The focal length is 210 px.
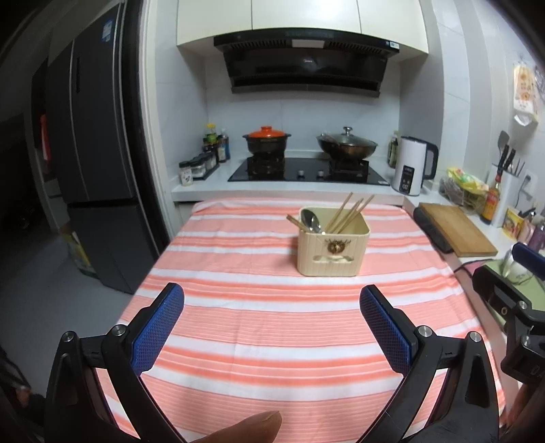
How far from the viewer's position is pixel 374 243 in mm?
586

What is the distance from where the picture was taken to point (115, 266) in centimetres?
113.4

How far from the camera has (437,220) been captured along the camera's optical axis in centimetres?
53.9

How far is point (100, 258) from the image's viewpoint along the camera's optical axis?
3.722ft

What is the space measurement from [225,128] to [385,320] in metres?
1.396

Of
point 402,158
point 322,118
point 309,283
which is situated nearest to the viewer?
point 309,283

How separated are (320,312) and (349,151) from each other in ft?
2.489

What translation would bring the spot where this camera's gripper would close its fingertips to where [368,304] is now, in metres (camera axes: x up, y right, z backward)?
(-0.007, 0.052, 0.033)

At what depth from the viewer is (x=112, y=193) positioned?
847mm

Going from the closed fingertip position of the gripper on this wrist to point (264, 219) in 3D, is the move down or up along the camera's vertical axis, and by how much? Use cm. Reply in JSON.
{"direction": "up", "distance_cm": 5.5}

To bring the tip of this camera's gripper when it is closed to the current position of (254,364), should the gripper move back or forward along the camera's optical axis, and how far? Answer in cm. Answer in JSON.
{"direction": "forward", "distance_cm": 17.6}

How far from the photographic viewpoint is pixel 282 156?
1065mm

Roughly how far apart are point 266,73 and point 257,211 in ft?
2.608

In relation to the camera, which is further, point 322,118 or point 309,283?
point 322,118

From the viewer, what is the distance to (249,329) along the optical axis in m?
0.373

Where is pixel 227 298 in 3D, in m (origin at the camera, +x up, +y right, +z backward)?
(-0.162, -0.095, -0.440)

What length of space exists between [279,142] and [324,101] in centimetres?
47.0

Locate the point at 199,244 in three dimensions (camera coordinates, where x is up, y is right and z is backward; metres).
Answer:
(-0.059, -0.217, -0.615)

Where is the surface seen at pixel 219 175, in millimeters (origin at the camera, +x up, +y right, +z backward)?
(253, -258, -1023)

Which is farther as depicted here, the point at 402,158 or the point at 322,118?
the point at 322,118

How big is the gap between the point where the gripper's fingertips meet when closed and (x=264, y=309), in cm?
31.7

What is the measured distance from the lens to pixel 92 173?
79.9 centimetres

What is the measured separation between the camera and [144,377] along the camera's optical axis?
25.7 centimetres

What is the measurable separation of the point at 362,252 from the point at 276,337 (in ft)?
0.863

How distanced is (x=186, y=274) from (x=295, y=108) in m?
1.129

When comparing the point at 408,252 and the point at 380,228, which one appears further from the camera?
the point at 380,228

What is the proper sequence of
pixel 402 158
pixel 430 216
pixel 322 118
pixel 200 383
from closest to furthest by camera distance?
pixel 200 383 < pixel 430 216 < pixel 402 158 < pixel 322 118
